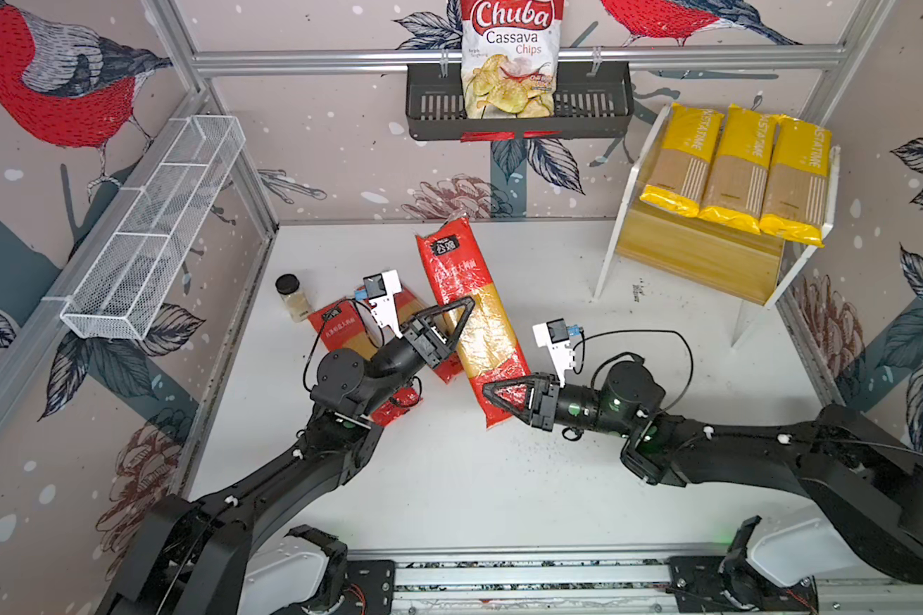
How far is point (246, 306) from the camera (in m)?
1.15
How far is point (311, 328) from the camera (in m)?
1.04
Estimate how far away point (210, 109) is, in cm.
99.2
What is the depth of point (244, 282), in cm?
118.5
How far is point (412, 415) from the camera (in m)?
0.91
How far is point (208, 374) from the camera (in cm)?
102.8
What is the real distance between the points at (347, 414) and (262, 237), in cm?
81.4
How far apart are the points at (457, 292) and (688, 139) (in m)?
0.47
